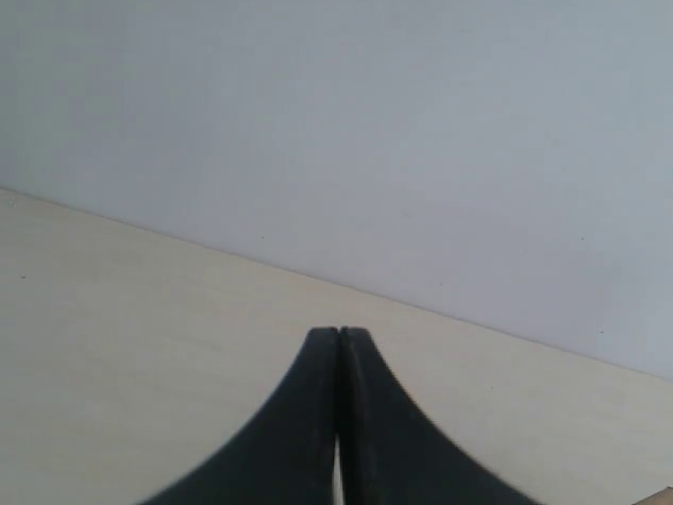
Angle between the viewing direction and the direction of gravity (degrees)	69 degrees
